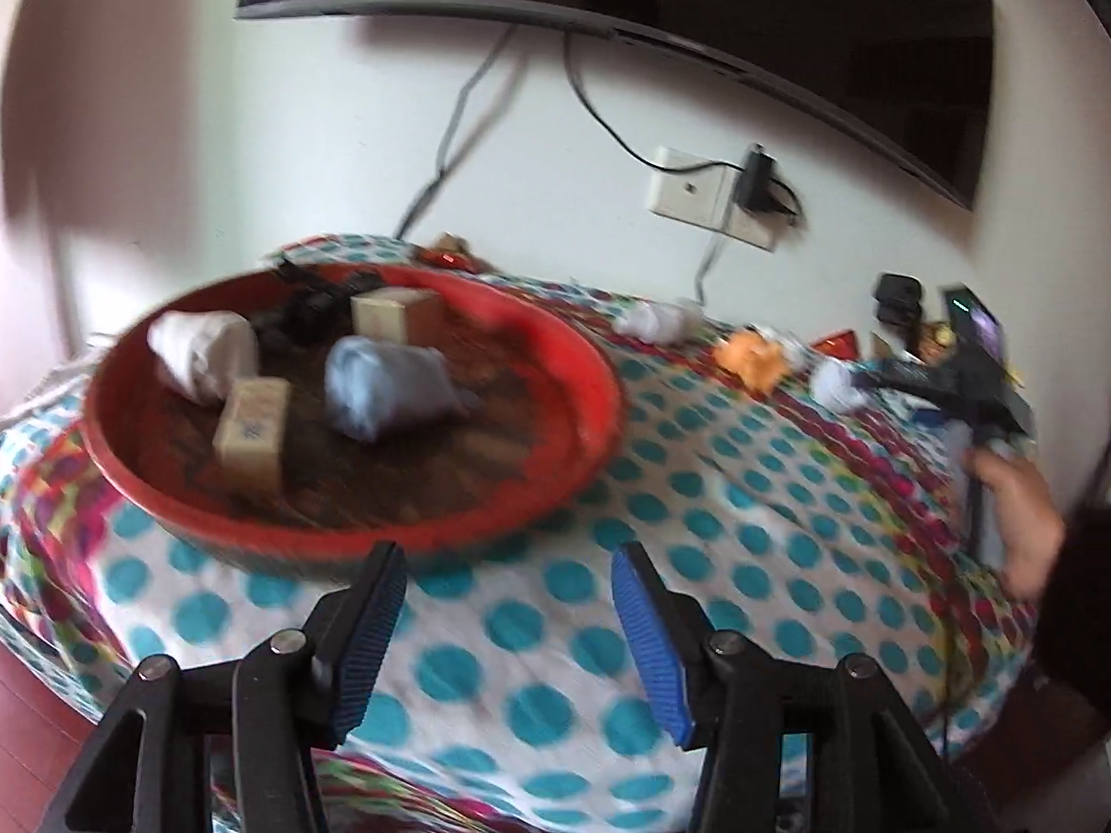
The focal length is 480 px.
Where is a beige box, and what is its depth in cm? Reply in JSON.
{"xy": [400, 314], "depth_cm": 29.6}
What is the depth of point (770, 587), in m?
0.210
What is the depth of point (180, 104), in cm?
44.0
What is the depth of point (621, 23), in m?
0.328
